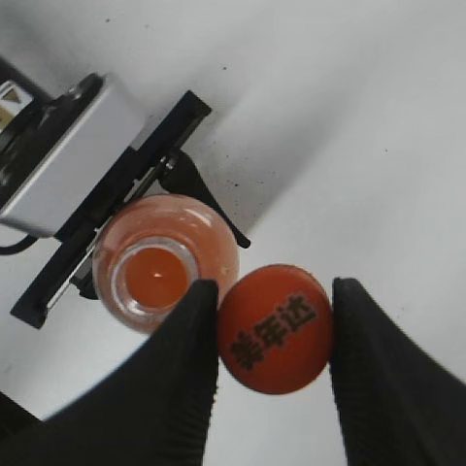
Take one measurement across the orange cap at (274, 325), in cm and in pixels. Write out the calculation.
Real size ≈ 2.9 cm
Endpoints: (274, 264), (274, 394)
Size in pixels = 394 - 264 = 130 px
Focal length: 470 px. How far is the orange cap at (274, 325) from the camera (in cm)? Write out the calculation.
Depth = focal length × real size / size in pixels = 470 × 2.9 / 130 = 10.5 cm
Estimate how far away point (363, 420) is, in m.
0.085
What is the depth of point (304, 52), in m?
0.395
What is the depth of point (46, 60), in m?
0.374
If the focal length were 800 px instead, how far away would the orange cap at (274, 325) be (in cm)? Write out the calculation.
Depth = focal length × real size / size in pixels = 800 × 2.9 / 130 = 17.8 cm
